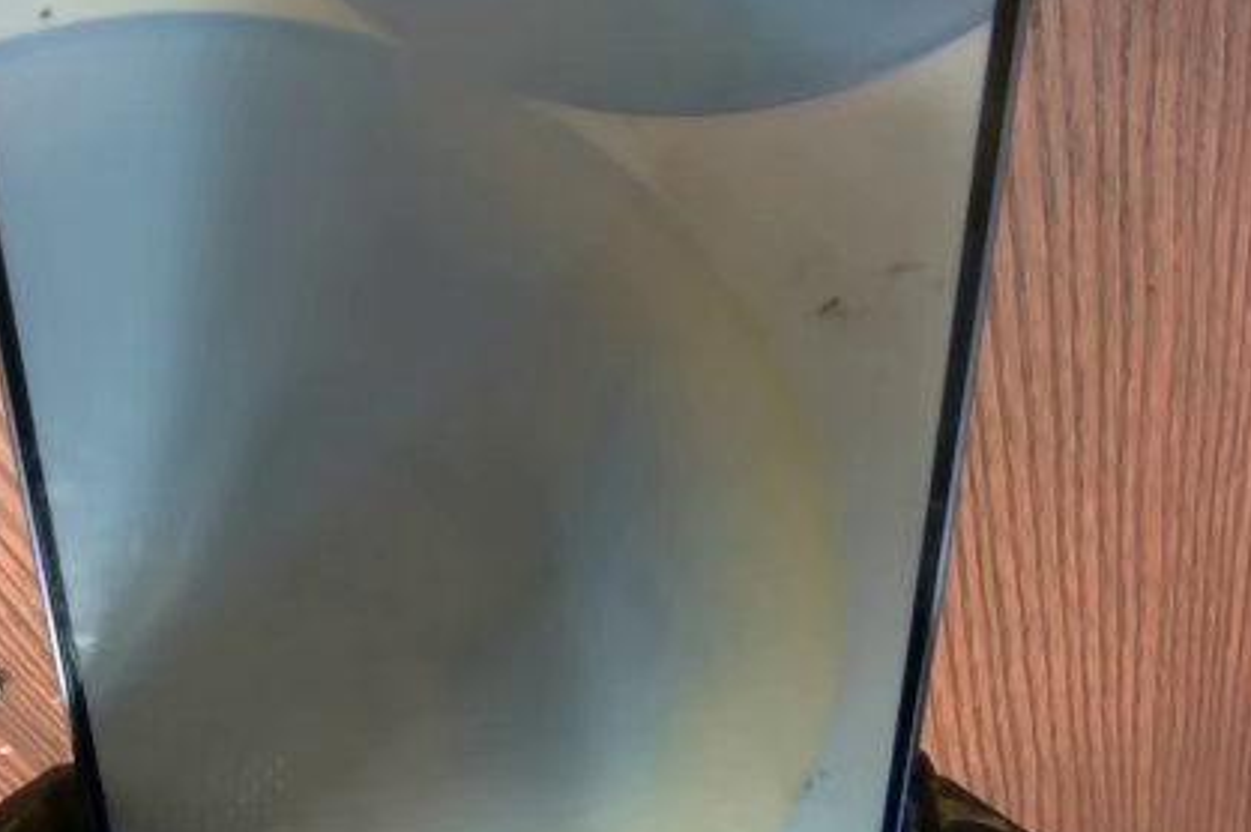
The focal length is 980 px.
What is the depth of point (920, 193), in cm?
6.6
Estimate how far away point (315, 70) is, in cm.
6.4
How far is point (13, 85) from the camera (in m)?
0.064
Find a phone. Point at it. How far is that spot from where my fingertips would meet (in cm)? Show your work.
Where the fingertips would meet: at (504, 822), depth ≈ 9.5 cm
Phone: at (483, 222), depth ≈ 6.7 cm
Forward = object depth − fingertip depth = 6.7 − 9.5 = -2.8 cm
Right of the fingertips ≈ -0.1 cm
Down from the fingertips ≈ -5.1 cm
Distance = √(forward² + right² + down²) = √((-2.8)² + (-0.1)² + (-5.1)²) = 5.8 cm
